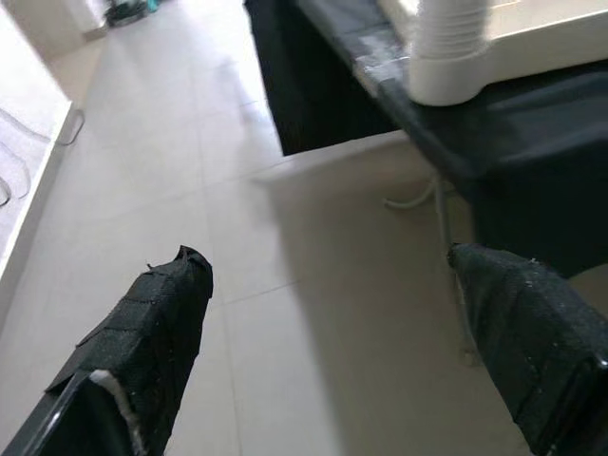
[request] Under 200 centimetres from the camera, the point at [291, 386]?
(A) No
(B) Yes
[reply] (B)
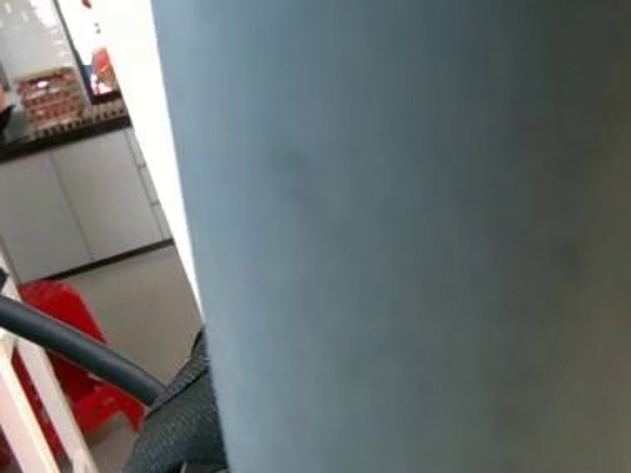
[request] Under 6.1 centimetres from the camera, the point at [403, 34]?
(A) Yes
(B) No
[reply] (A)
